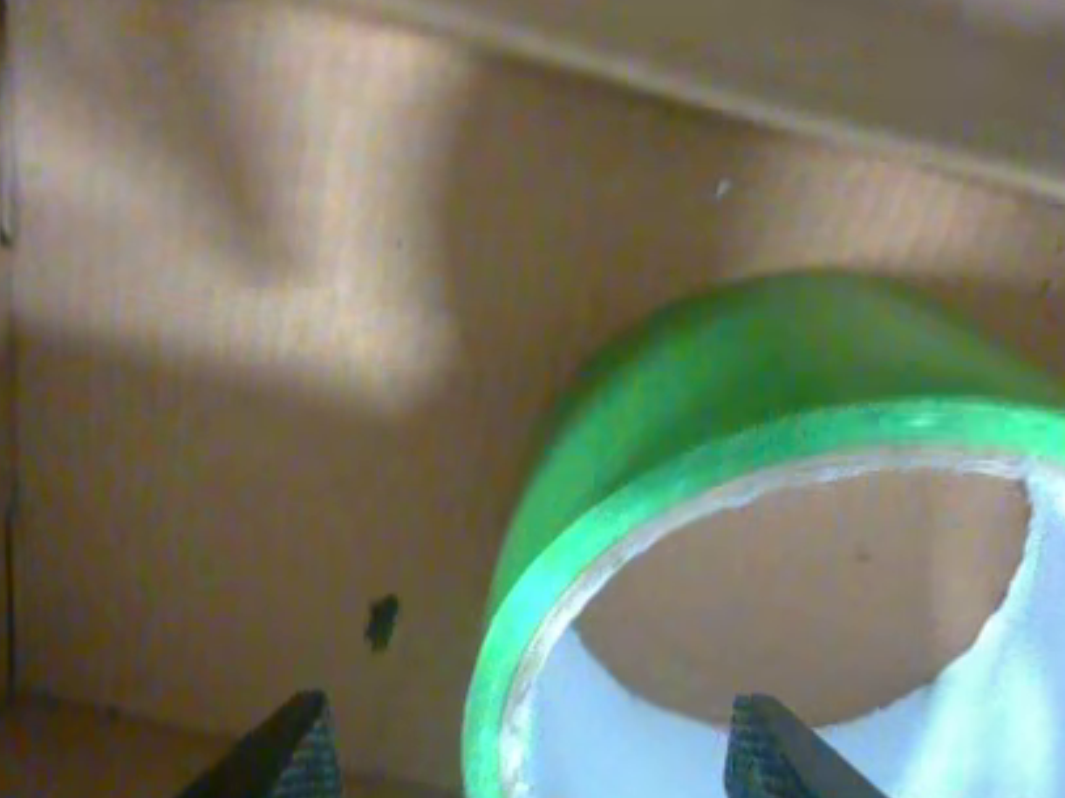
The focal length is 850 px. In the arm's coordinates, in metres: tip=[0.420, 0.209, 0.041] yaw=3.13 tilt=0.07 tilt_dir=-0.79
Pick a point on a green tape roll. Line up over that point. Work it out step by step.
Green tape roll: pixel (888, 425)
Spot straight below the gripper: (535, 732)
Gap right in the picture ≈ 0.033 m
Gap up in the picture ≈ 0.039 m
Picture right, in the arm's axes = (cos(yaw), sin(yaw)) = (cos(3.13), sin(3.13)) = (-1.000, 0.012)
Picture up, in the arm's axes = (-sin(yaw), cos(yaw)) = (-0.012, -1.000)
Move = gap right × picture right + gap up × picture up = 0.033 × (-1.000, 0.012) + 0.039 × (-0.012, -1.000) = (-0.033, -0.039) m
Goal = tip + move = (0.420, 0.209) + (-0.033, -0.039) = (0.387, 0.170) m
Distance to move = √((-0.033)² + (-0.039)²) = 0.051 m
Lined up before the move (within 0.02 m)? 0.051 ≥ 0.02, so no
